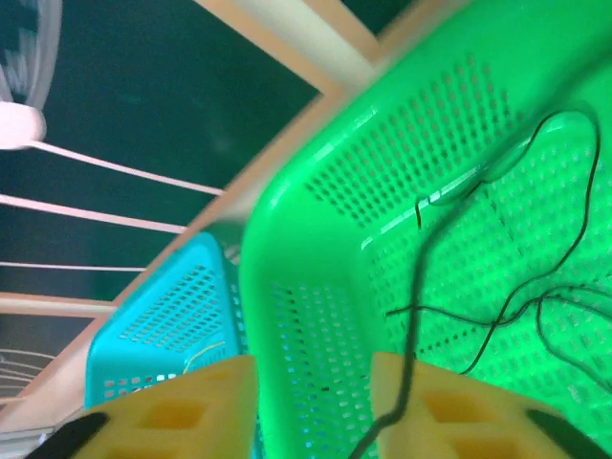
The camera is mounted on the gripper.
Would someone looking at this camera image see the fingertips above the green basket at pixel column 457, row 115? No
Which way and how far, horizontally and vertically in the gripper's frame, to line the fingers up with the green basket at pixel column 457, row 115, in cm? Right by 8.9 centimetres, up by 3.5 centimetres
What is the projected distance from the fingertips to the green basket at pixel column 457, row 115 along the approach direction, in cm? Around 16.8 centimetres
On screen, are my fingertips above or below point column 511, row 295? Below
